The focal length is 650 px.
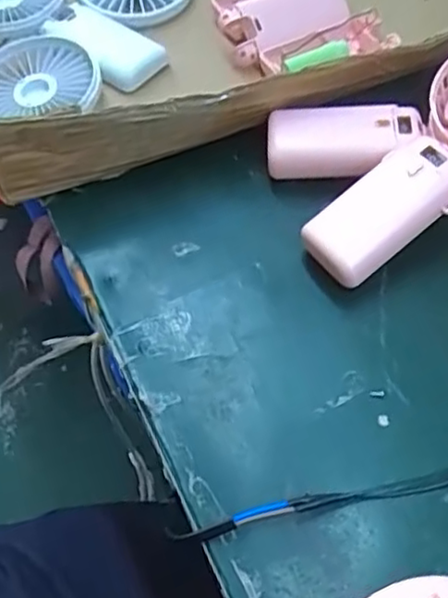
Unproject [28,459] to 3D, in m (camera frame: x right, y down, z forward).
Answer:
(-0.317, 0.261, 1.063)

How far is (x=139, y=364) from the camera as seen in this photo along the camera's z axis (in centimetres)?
34.2

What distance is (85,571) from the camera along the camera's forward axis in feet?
1.466

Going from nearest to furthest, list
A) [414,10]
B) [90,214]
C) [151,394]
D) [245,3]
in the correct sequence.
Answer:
[151,394], [90,214], [245,3], [414,10]

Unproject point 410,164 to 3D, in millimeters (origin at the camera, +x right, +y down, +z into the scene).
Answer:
(102, -74, 352)

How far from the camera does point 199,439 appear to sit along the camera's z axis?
1.049 feet

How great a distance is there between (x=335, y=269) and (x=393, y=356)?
0.057 m

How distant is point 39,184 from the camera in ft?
1.277

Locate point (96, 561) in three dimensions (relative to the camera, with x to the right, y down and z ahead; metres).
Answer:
(-0.088, 0.183, 0.453)

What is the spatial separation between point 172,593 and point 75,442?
670mm

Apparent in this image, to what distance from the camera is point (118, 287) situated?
1.198ft

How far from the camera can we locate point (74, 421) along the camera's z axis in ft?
3.562

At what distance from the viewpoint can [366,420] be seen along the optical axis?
322mm

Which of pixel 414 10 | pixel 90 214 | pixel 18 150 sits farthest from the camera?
pixel 414 10

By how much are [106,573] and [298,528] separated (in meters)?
0.208

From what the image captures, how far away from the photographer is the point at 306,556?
0.946 feet

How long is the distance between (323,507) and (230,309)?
0.388 feet

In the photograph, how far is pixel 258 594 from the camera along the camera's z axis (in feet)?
0.919

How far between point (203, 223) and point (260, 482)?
16.3cm

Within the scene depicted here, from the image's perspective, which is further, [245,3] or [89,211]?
[245,3]

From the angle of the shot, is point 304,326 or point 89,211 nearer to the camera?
point 304,326

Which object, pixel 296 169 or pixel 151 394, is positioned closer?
pixel 151 394

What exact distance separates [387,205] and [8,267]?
3.888ft
